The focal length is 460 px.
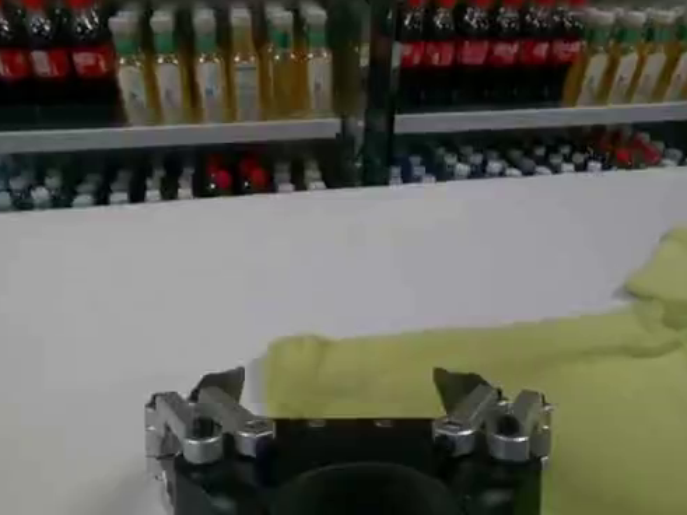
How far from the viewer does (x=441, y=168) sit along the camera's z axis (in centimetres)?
116.2

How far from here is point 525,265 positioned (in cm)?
38.3

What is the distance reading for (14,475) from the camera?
0.203 m

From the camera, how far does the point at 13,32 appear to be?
30.88 inches

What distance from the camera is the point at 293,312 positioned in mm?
316

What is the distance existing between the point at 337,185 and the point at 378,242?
689mm

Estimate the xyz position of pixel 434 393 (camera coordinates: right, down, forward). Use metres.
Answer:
(0.051, 0.077, 0.262)

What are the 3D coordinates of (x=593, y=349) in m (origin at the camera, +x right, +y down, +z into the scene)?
(0.157, 0.058, 0.299)

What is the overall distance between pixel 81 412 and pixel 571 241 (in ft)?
1.304

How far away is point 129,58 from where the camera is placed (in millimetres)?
847

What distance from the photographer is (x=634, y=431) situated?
0.245 meters

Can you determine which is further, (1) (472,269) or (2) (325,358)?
(1) (472,269)

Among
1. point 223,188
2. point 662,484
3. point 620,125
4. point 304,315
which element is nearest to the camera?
point 662,484

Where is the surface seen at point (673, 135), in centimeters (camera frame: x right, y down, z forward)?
(92.6, -34.4, 135.7)

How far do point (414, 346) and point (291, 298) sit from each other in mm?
93

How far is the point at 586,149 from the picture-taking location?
4.195 ft

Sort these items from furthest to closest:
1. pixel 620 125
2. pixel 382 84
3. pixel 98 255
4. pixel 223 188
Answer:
pixel 620 125, pixel 223 188, pixel 382 84, pixel 98 255

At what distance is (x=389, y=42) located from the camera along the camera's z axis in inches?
32.86

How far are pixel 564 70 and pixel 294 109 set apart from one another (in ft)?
2.034

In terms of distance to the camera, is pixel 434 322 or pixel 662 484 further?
pixel 434 322

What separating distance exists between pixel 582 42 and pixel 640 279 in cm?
88.5

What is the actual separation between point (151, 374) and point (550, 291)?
0.929 feet
